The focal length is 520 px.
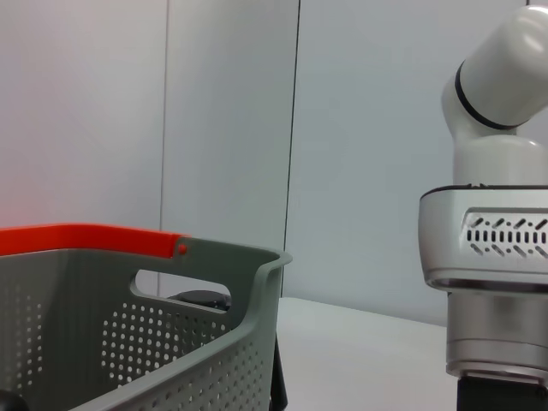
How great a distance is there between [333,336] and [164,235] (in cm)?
38.7

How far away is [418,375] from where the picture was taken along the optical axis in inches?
25.59

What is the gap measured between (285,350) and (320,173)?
37.5cm

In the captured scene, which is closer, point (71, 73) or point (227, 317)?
point (227, 317)

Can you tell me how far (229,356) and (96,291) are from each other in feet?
0.791

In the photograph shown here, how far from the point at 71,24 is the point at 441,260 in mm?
426

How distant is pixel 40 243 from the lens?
487 mm

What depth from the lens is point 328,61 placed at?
95.3cm

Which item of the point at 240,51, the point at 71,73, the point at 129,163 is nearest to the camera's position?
the point at 71,73

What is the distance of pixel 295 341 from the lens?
29.44 inches

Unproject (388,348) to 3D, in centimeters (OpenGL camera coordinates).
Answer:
(16.8, -19.6, -73.5)

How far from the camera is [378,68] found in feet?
2.997

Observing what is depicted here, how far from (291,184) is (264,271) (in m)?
0.660

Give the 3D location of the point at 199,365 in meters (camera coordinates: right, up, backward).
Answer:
(-0.037, -0.084, -0.282)

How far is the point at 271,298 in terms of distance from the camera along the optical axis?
0.358 meters

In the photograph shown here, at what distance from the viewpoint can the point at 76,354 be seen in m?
0.503

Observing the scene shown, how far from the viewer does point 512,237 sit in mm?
309

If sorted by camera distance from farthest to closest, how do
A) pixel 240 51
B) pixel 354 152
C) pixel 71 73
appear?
pixel 354 152
pixel 240 51
pixel 71 73

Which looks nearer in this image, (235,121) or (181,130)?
(181,130)

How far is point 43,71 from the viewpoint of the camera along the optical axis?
1.655 feet

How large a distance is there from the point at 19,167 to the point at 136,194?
0.525 ft

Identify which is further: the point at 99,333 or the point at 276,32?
the point at 276,32

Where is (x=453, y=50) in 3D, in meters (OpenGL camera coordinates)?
(0.302, 0.260, -0.860)
